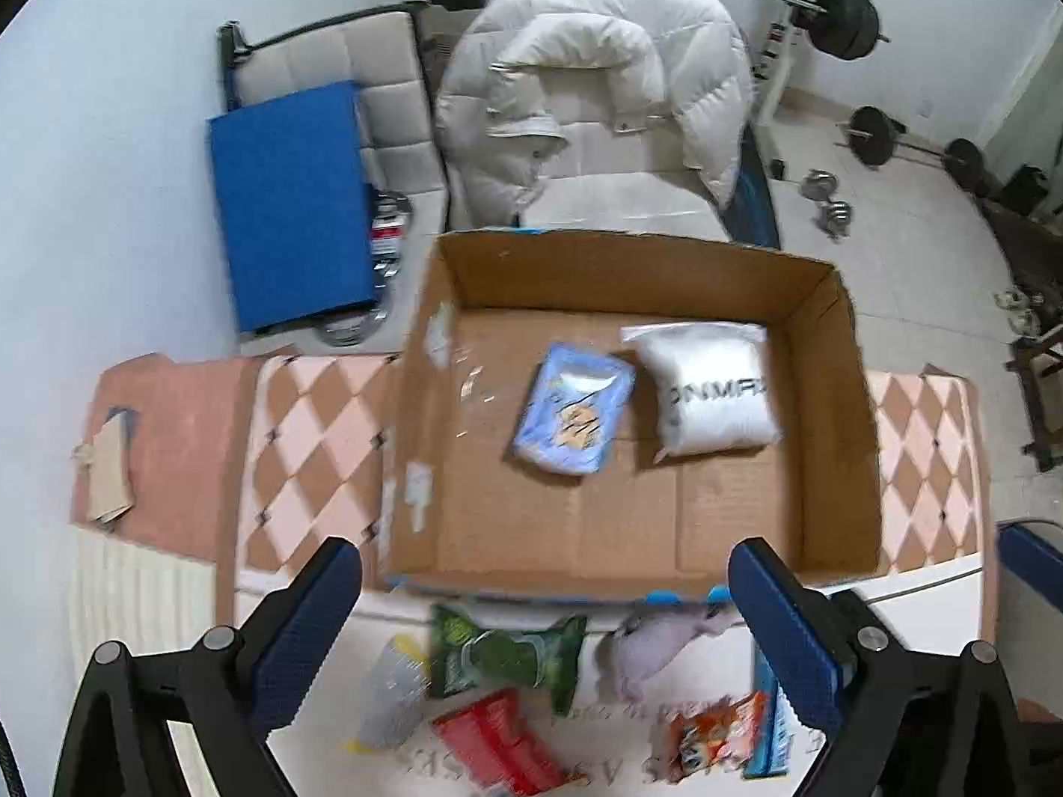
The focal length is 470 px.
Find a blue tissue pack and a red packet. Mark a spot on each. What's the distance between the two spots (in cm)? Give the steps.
Blue tissue pack: pixel (574, 408), depth ~ 36.6 cm
Red packet: pixel (499, 741), depth ~ 29.0 cm
Offset in the image plane ~ 26.6 cm
Depth offset = 36.6 - 29.0 = 7.6 cm
Distance = sqrt(offset in the image plane**2 + depth offset**2) = sqrt(26.6**2 + 7.6**2) = 27.7 cm
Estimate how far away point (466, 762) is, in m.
0.284
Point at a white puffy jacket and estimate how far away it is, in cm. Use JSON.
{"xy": [636, 78], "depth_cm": 65.7}
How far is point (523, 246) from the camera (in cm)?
35.0
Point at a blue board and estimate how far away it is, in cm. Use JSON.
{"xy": [293, 199], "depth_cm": 67.6}
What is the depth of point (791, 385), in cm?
38.7
